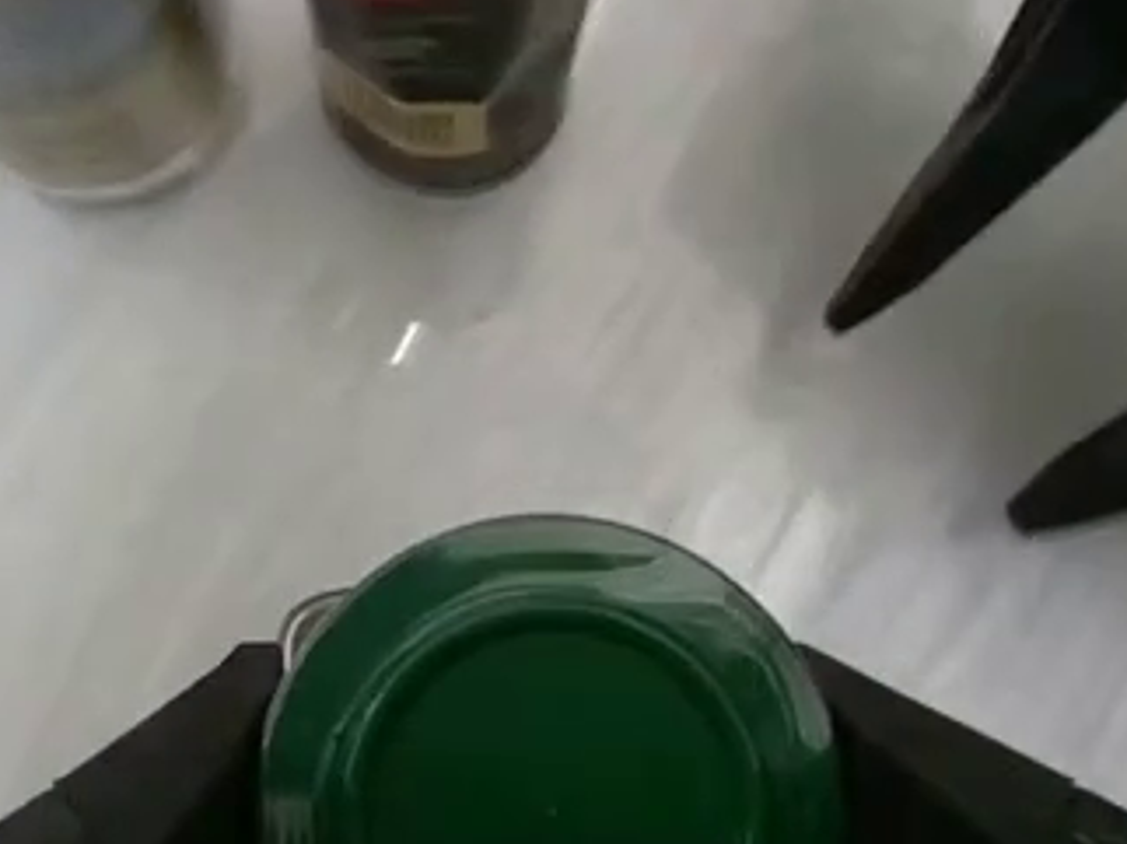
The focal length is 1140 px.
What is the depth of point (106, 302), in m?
0.223
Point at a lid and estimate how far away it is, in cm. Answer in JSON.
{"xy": [551, 821], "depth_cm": 7.8}
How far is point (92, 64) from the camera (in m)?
0.170
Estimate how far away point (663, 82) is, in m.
0.227
